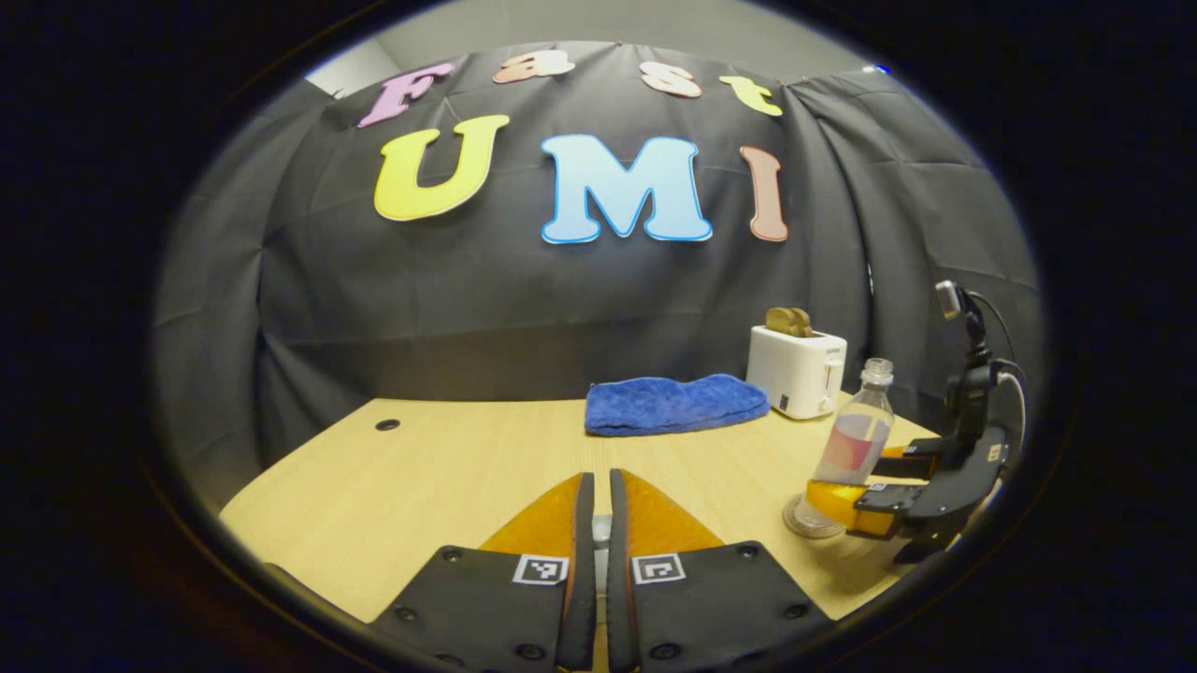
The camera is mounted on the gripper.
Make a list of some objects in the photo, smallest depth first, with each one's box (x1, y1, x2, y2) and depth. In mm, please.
- round coaster: [782, 492, 845, 538], 191 mm
- white toaster: [745, 325, 847, 419], 460 mm
- yellow letter U: [374, 115, 510, 221], 492 mm
- blue letter M: [541, 135, 713, 244], 562 mm
- blue towel: [585, 374, 771, 436], 564 mm

